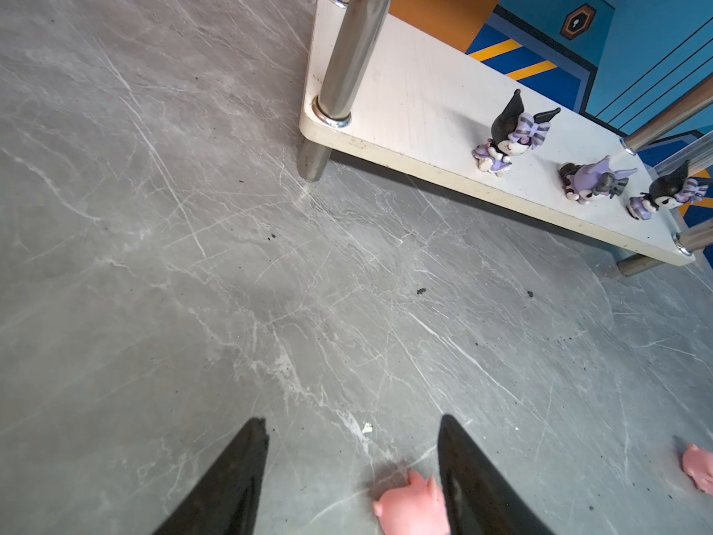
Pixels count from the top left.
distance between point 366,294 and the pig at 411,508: 13.3 cm
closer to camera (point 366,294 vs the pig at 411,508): the pig at 411,508
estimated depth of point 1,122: 19.1 cm
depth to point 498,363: 27.4 cm
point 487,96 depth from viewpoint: 33.6 cm
